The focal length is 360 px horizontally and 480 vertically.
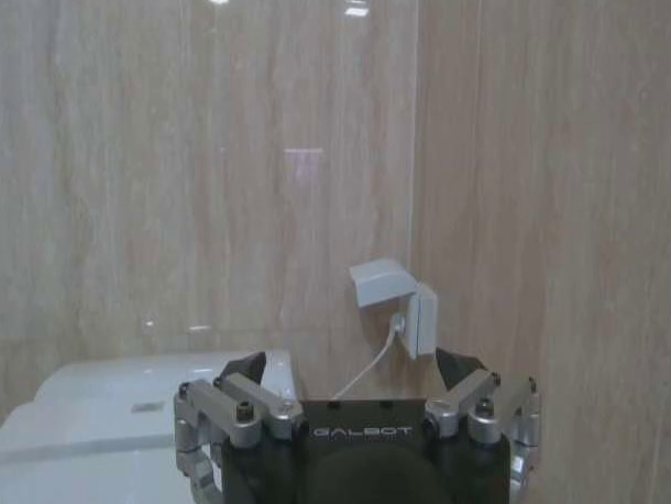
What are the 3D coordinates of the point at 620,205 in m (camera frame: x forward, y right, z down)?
(0.289, 0.237, -0.029)

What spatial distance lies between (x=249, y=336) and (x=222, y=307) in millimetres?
71

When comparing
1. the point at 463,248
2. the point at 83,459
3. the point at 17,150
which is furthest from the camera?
the point at 17,150

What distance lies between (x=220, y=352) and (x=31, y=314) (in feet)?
1.203

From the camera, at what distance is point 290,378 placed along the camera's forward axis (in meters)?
0.602

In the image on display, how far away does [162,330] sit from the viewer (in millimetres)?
735

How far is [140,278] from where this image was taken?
719 mm

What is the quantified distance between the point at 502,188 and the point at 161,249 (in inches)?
24.71

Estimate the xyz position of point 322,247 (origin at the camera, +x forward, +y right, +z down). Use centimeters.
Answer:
(75.1, -2.7, -0.9)

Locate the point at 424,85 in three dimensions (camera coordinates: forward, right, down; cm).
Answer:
(70.1, 17.6, -24.8)

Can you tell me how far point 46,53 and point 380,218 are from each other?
67.5 centimetres

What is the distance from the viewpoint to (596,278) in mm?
311

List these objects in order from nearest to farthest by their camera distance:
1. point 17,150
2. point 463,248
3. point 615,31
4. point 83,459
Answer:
1. point 615,31
2. point 83,459
3. point 463,248
4. point 17,150

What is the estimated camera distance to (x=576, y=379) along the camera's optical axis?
13.01 inches

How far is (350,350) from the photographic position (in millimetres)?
776

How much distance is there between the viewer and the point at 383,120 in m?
0.738

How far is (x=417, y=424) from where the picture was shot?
128 mm

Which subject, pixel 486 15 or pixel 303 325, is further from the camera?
pixel 303 325

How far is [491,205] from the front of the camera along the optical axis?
0.473 m

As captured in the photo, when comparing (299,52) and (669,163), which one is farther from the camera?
(299,52)

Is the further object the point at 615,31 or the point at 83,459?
the point at 83,459

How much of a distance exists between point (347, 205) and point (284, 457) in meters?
0.642

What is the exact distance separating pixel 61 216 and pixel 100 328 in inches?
7.09
